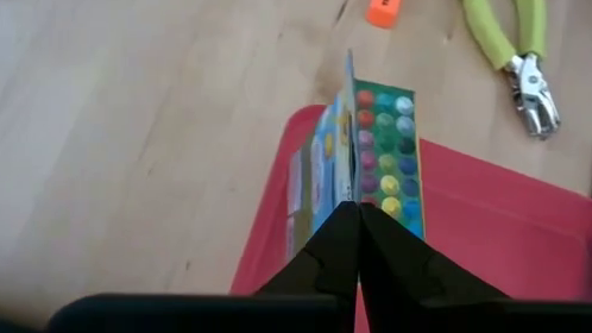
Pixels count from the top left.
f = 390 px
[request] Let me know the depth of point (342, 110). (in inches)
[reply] 5.2 inches
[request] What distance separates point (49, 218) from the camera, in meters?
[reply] 0.251 meters
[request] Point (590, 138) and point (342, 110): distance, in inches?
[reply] 10.9 inches
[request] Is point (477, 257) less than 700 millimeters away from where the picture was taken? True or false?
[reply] true
